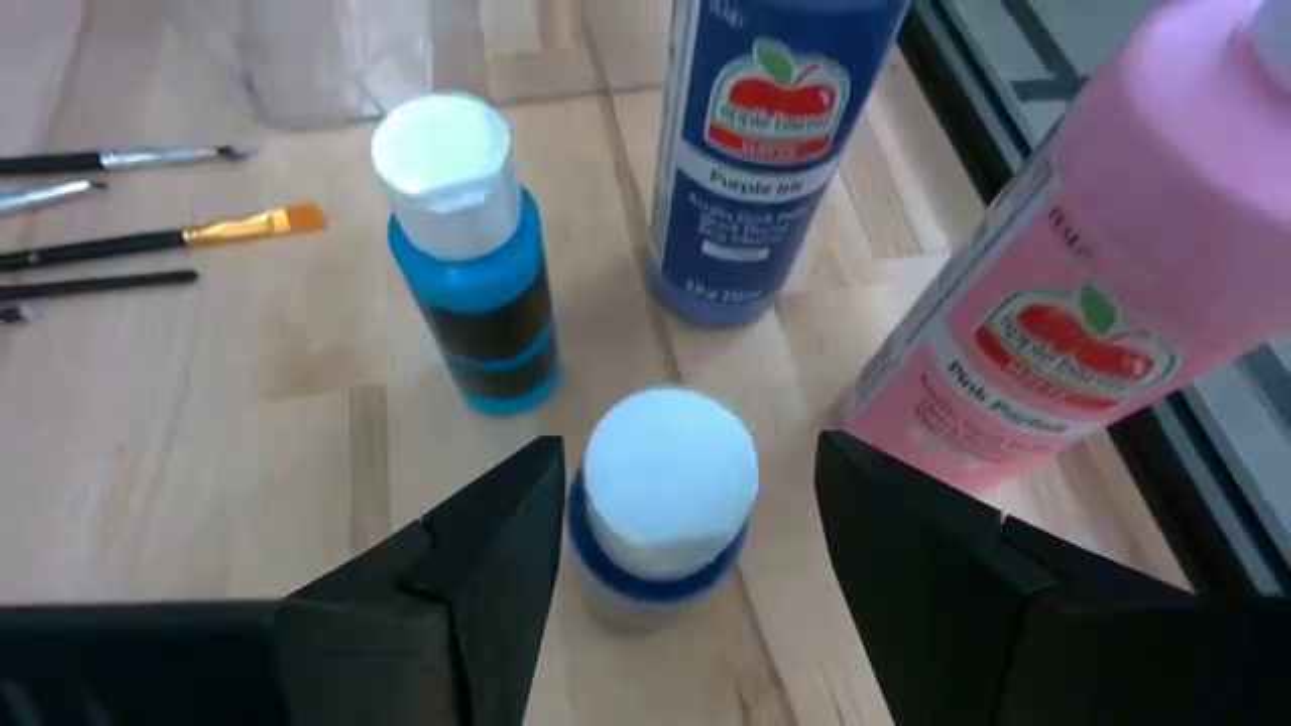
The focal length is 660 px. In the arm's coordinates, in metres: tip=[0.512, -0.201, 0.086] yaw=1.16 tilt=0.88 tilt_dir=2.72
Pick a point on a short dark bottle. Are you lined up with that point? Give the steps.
Short dark bottle: pixel (664, 501)
Where the gripper would land, going straight down: (705, 469)
Gap right in the image ≈ -0.008 m
Gap up in the image ≈ -0.008 m
Image right, in the arm's axes = (cos(yaw), sin(yaw)) = (cos(1.16), sin(1.16)) = (0.399, 0.917)
Image up, in the arm's axes = (-sin(yaw), cos(yaw)) = (-0.917, 0.399)
Move = gap right × image right + gap up × image up = -0.008 × (0.399, 0.917) + (-0.008) × (-0.917, 0.399) = (0.004, -0.011) m
Target = tip + move = (0.512, -0.201) + (0.004, -0.011) = (0.516, -0.212) m
Length of the move = √(0.004² + (-0.011)²) = 0.012 m
Lined up (within 0.02 m)? 0.012 < 0.02, so yes
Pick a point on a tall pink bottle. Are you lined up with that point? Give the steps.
Tall pink bottle: pixel (1090, 303)
Where the gripper would land, going straight down: (705, 469)
Gap right in the image ≈ 0.061 m
Gap up in the image ≈ 0.022 m
Image right, in the arm's axes = (cos(yaw), sin(yaw)) = (cos(1.16), sin(1.16)) = (0.399, 0.917)
Image up, in the arm's axes = (-sin(yaw), cos(yaw)) = (-0.917, 0.399)
Move = gap right × image right + gap up × image up = 0.061 × (0.399, 0.917) + 0.022 × (-0.917, 0.399) = (0.004, 0.065) m
Target = tip + move = (0.512, -0.201) + (0.004, 0.065) = (0.516, -0.136) m
Length of the move = √(0.004² + 0.065²) = 0.065 m
Lined up (within 0.02 m)? 0.065 ≥ 0.02, so no
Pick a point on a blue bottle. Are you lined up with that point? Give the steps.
Blue bottle: pixel (777, 142)
Where the gripper would land, going straight down: (705, 469)
Gap right in the image ≈ 0.019 m
Gap up in the image ≈ 0.077 m
Image right, in the arm's axes = (cos(yaw), sin(yaw)) = (cos(1.16), sin(1.16)) = (0.399, 0.917)
Image up, in the arm's axes = (-sin(yaw), cos(yaw)) = (-0.917, 0.399)
Move = gap right × image right + gap up × image up = 0.019 × (0.399, 0.917) + 0.077 × (-0.917, 0.399) = (-0.063, 0.048) m
Target = tip + move = (0.512, -0.201) + (-0.063, 0.048) = (0.449, -0.153) m
Length of the move = √((-0.063)² + 0.048²) = 0.079 m
Lined up (within 0.02 m)? 0.079 ≥ 0.02, so no
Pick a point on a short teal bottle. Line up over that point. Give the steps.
Short teal bottle: pixel (468, 265)
Where the gripper would land, going straight down: (705, 469)
Gap right in the image ≈ -0.048 m
Gap up in the image ≈ 0.049 m
Image right, in the arm's axes = (cos(yaw), sin(yaw)) = (cos(1.16), sin(1.16)) = (0.399, 0.917)
Image up, in the arm's axes = (-sin(yaw), cos(yaw)) = (-0.917, 0.399)
Move = gap right × image right + gap up × image up = -0.048 × (0.399, 0.917) + 0.049 × (-0.917, 0.399) = (-0.064, -0.024) m
Target = tip + move = (0.512, -0.201) + (-0.064, -0.024) = (0.448, -0.225) m
Length of the move = √((-0.064)² + (-0.024)²) = 0.068 m
Lined up before moving (within 0.02 m)? 0.068 ≥ 0.02, so no
